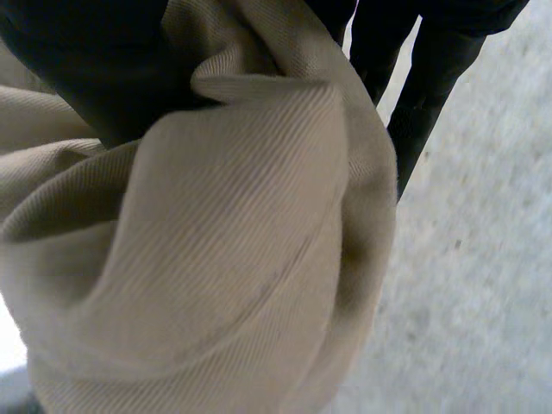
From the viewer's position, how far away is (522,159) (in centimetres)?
47.4

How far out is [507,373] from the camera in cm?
44.0

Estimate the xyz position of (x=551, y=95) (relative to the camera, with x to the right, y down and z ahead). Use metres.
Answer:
(0.398, -0.156, 0.481)

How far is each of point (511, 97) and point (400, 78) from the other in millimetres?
158

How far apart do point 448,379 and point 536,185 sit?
292 mm

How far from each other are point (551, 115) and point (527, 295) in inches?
10.09

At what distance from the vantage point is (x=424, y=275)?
0.466 meters

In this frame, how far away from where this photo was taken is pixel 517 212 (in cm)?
46.5

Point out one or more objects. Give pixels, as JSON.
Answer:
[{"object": "tan cloth", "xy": [216, 260]}]

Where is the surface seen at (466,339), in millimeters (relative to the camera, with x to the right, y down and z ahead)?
(258, 181, 451)

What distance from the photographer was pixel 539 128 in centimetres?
47.7

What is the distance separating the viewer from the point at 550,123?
0.476 metres

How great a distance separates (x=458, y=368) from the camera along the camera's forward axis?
0.447 m

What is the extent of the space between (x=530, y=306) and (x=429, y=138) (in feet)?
0.859

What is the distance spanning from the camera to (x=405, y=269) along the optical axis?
1.542 feet
